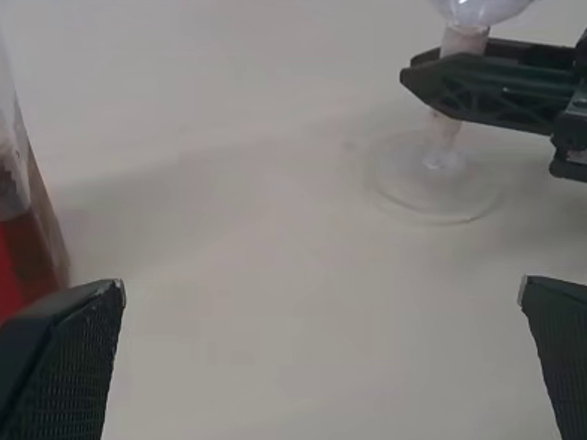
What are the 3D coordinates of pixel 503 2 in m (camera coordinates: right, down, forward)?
(0.075, -0.078, 0.214)

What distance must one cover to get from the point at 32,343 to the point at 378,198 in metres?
0.234

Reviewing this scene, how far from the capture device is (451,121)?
29.3 cm

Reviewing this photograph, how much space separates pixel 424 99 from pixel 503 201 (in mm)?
66

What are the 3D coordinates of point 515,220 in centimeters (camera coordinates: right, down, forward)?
(10.4, 0.0, 27.9)

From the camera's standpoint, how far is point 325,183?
0.298 meters

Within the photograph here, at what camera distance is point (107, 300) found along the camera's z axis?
3.68 inches

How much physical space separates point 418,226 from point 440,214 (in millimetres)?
13

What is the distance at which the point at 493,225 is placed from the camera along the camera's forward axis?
0.278 metres

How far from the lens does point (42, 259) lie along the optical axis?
21.5 cm

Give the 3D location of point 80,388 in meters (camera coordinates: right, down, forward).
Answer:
(-0.029, 0.023, 0.078)

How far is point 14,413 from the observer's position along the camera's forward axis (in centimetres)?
6.1

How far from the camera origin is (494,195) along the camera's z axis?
0.291 m

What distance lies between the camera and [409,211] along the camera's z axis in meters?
0.284

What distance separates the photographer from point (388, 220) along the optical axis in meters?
0.279
